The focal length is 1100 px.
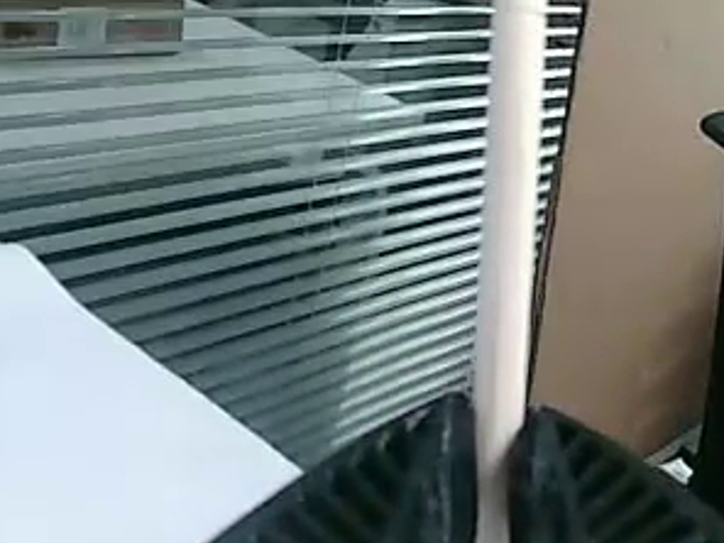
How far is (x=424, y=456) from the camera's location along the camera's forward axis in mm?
121

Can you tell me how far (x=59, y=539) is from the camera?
475 millimetres

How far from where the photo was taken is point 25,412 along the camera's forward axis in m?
0.543

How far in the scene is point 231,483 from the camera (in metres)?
0.519
